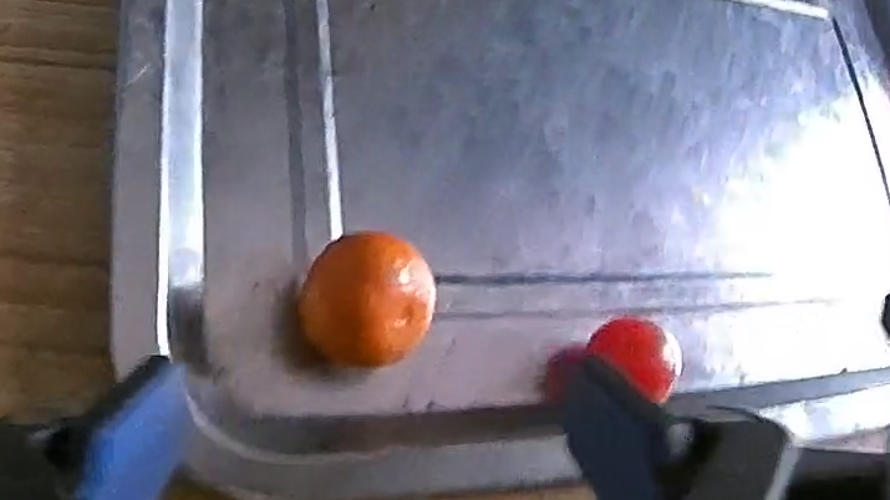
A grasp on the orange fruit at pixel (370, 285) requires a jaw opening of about 2.9 centimetres.
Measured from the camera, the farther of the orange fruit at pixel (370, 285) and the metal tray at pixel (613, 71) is the metal tray.
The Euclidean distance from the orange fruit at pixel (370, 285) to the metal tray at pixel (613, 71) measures 11.8 centimetres.
